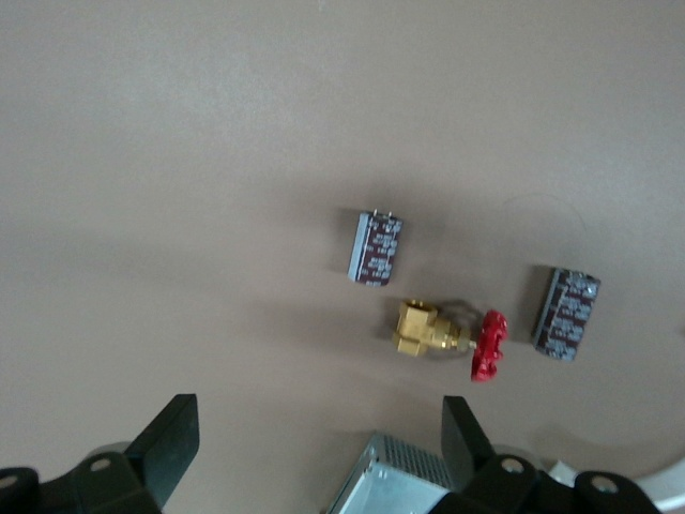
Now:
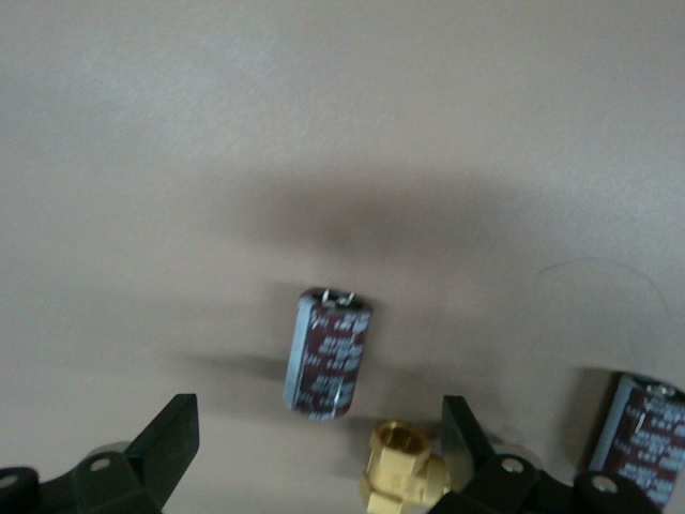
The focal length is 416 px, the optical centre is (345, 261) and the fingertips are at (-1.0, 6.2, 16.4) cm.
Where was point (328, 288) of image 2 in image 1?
[375, 209]
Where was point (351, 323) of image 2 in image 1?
[391, 226]
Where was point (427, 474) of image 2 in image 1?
[435, 325]
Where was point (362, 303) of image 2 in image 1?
[396, 218]
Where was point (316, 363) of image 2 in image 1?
[371, 250]
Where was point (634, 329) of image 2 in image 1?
[563, 238]
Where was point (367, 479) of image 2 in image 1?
[397, 332]
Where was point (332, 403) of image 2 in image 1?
[379, 275]
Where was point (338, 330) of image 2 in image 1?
[384, 230]
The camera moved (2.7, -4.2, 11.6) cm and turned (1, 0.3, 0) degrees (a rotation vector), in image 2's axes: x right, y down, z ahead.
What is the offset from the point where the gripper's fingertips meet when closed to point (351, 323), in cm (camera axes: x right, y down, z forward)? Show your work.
Same point in image 1: (391, 226)
Lens distortion: small
With the camera's turn undone = (391, 226) rotated by (-1, -0.3, 0) degrees = (389, 233)
Shift in y = 233 - 323 = -90 px
Pixels from centre = 233 - 261 = -28 px
Depth = (focal length * move down - pixels from centre * move ahead) / shift = (416 * (-4.2) - (-28) * 11.6) / (-90) = (-1747.2 - (-324.8)) / (-90) = -1422.4 / (-90) = 15.8 cm
Right of the camera = (x - centre x) * depth / focal length = (351 - 345) * 15.8 / 416 = 0.2 cm
Down from the camera = (y - centre y) * depth / focal length = (323 - 261) * 15.8 / 416 = 2.4 cm
From the fingertips = (right, down, depth) - fingertips = (0.2, 2.4, 15.8) - (-1.0, 6.2, 16.4) = (1.2, -3.8, -0.6) cm
Is that point where the fingertips would close? no
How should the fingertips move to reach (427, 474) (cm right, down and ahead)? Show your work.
Same point in image 1: (435, 325)
Lens distortion: small
With the camera's turn undone = (435, 325) rotated by (-1, -0.3, 0) degrees = (433, 332)
Shift in y = 332 - 474 = -142 px
Pixels from centre = 332 - 261 = 71 px
Depth = (focal length * move down - pixels from centre * move ahead) / shift = (416 * (-4.2) - 71 * 11.6) / (-142) = (-1747.2 - 823.6) / (-142) = -2570.8 / (-142) = 18.1 cm
Right of the camera = (x - centre x) * depth / focal length = (427 - 345) * 18.1 / 416 = 3.6 cm
Down from the camera = (y - centre y) * depth / focal length = (474 - 261) * 18.1 / 416 = 9.3 cm
From the fingertips = (right, down, depth) - fingertips = (3.6, 9.3, 18.1) - (-1.0, 6.2, 16.4) = (4.6, 3.1, 1.7) cm
Is that point where the fingertips would close? no
